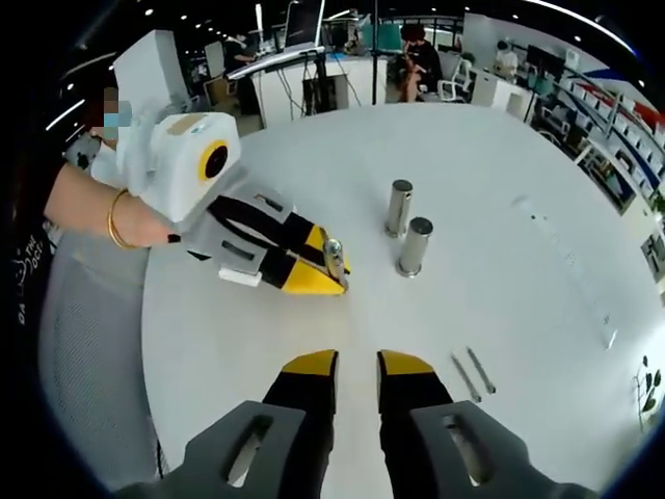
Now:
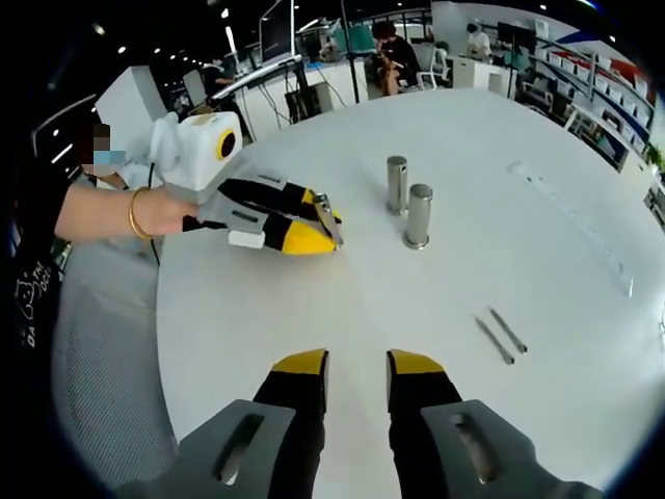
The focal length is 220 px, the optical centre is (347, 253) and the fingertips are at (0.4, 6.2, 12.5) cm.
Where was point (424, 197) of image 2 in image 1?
[423, 233]
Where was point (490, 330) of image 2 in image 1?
[464, 368]
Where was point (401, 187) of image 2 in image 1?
[402, 212]
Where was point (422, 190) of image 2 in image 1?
[422, 224]
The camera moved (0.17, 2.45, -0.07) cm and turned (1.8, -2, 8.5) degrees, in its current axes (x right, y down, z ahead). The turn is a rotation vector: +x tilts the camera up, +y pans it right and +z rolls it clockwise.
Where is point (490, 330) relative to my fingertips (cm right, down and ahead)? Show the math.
Match in image 1: (464, 368)
Lens distortion: too large to triangulate
Estimated depth ≈ 15.1 cm
Right of the camera ≈ 12.3 cm
Down from the camera ≈ 6.6 cm
From the fingertips = (right, down, depth) - fingertips = (12.3, 6.6, 15.1) - (0.4, 6.2, 12.5) = (11.9, 0.4, 2.6) cm
Between the fingers? no
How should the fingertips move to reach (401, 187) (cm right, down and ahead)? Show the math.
Match in image 1: (402, 212)
Lens distortion: small
Without the rotation = (402, 212) rotated by (-1.8, 2, -8.5) degrees = (404, 211)
Disparity in y = 211 - 187 = 24 px
Pixels from centre = 211 - 253 = -42 px
Depth = (focal length * move down - pixels from centre * move ahead) / disparity = (220 * 2.45 - (-42) * (-0.07)) / 24 = (539 - 2.94) / 24 = 536.06 / 24 = 22.3 cm
Right of the camera ≈ 5.8 cm
Down from the camera ≈ -7.0 cm
From the fingertips = (right, down, depth) - fingertips = (5.8, -7.0, 22.3) - (0.4, 6.2, 12.5) = (5.4, -13.2, 9.8) cm
Between the fingers? no
